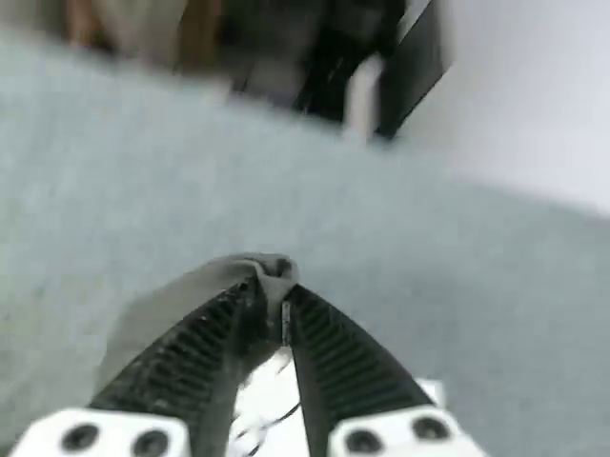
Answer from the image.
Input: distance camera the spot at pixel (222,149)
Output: 372 mm
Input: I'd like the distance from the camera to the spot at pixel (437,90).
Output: 1042 mm
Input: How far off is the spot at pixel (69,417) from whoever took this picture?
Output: 75 mm
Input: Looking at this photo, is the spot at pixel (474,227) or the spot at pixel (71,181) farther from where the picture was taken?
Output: the spot at pixel (474,227)
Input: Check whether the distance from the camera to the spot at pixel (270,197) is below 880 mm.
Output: yes
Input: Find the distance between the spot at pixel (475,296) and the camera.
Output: 380 mm
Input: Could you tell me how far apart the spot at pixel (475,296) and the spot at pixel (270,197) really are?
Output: 198 mm
